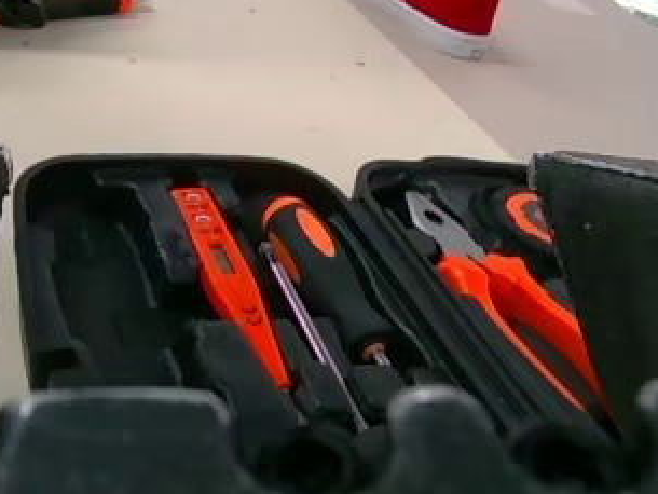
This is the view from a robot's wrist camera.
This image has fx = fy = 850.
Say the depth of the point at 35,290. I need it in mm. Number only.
268
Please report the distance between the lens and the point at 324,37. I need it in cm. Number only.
59.2
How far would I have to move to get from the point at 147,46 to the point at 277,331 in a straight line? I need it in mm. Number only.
260
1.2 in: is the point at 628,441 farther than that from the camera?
yes
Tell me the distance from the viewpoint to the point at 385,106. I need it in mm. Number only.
524
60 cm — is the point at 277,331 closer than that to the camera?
yes
